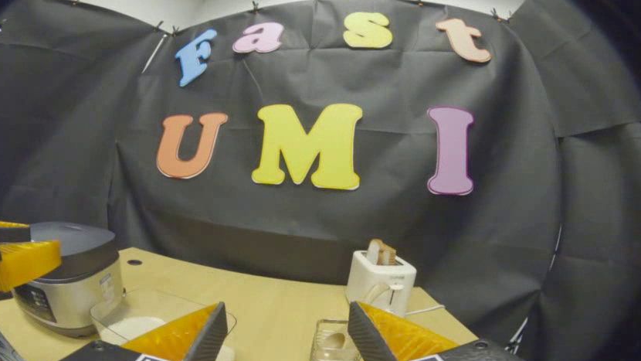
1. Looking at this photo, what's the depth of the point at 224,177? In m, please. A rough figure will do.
Roughly 0.86 m.
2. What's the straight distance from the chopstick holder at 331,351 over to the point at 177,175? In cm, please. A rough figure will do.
Approximately 91 cm.
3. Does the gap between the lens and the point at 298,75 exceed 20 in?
Yes.
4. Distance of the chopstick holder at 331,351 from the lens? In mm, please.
278 mm.
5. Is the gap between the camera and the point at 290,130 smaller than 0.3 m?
No.
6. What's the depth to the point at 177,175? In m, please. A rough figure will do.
It's 0.90 m away.
